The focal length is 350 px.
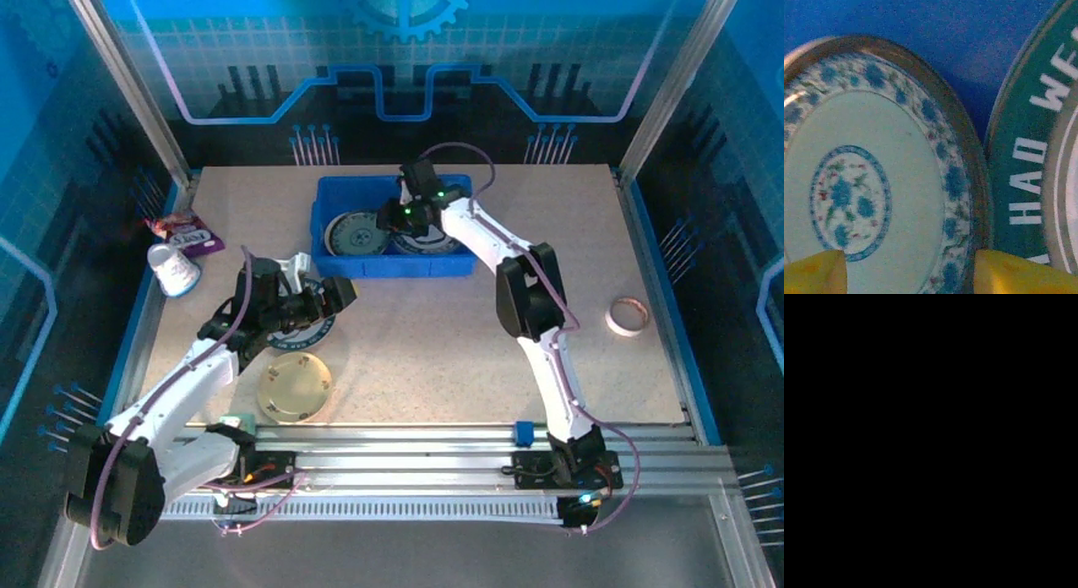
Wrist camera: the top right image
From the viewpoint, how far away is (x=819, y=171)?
0.161 meters

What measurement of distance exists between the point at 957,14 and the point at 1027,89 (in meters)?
0.065

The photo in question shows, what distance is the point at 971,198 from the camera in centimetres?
12.7

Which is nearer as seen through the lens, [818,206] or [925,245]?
[925,245]

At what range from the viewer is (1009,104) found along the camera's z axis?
12.4 centimetres

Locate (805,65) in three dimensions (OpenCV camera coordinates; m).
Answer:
(-0.056, -0.036, 0.150)

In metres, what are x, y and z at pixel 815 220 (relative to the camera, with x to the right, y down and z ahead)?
(-0.056, 0.035, 0.162)

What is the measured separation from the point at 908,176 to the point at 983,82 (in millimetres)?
56

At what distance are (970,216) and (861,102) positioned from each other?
0.066 m

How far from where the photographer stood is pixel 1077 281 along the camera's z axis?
0.073 m

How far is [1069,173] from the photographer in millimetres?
130

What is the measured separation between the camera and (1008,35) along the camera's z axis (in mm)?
154

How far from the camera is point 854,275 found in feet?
0.493

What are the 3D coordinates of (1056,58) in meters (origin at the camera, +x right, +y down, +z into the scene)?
(0.042, -0.030, 0.119)

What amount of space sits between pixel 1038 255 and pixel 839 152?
0.307 feet

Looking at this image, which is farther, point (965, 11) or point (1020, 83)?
point (965, 11)

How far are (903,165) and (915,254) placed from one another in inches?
1.44

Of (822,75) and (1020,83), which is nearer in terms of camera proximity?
(1020,83)

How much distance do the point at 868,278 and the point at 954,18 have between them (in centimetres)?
12.7

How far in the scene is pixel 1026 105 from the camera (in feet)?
0.404

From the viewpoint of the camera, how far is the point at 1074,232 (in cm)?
12.9
